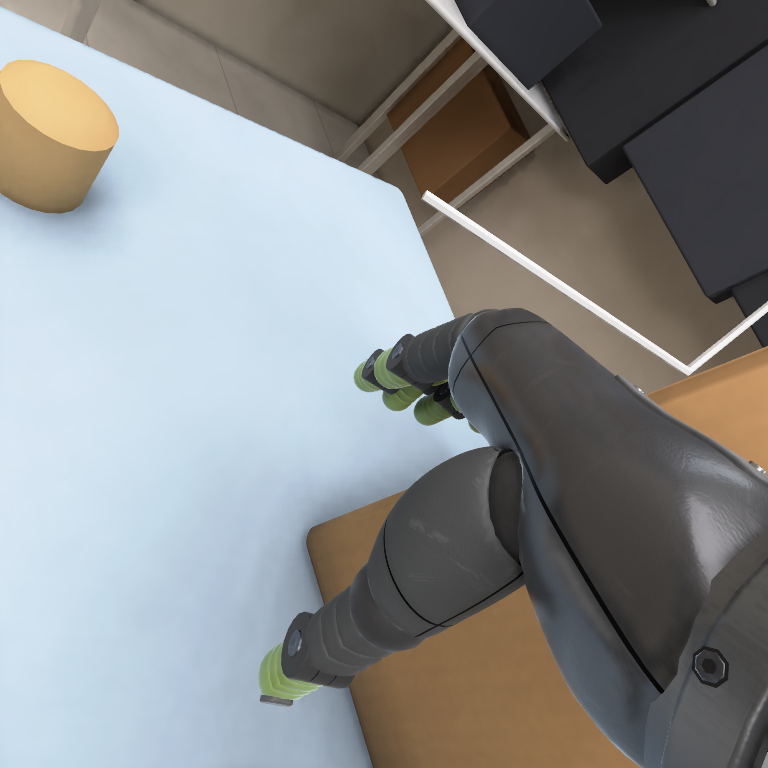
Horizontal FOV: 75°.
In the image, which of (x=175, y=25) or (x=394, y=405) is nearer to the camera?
(x=394, y=405)

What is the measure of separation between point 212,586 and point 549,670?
175 mm

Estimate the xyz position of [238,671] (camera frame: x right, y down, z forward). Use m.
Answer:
(-0.077, 0.152, 0.266)

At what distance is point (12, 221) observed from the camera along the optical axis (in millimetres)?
280

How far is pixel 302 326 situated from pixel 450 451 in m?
0.193

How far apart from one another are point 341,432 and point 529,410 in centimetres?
30.6

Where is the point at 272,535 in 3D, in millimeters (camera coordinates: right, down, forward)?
(-70, 95, 314)

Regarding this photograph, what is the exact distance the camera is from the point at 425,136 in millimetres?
1913

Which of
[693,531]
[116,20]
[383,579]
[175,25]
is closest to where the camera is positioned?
[693,531]

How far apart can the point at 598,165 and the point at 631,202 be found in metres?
0.341

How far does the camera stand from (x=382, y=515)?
0.284 metres

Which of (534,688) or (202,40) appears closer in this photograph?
(534,688)

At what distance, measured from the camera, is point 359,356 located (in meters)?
0.456

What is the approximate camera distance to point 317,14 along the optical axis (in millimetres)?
1924

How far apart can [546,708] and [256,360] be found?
0.888 ft

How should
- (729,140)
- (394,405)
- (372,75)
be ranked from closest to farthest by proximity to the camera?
(394,405) → (729,140) → (372,75)

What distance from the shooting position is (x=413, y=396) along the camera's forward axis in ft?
0.734

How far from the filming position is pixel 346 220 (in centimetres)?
54.0

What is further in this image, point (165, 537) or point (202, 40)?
point (202, 40)

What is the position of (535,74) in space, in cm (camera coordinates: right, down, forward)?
(40.1, -82.0, 133.4)

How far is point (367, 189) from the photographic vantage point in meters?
0.606

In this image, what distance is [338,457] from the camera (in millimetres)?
384

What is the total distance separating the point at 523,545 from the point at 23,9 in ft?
6.134
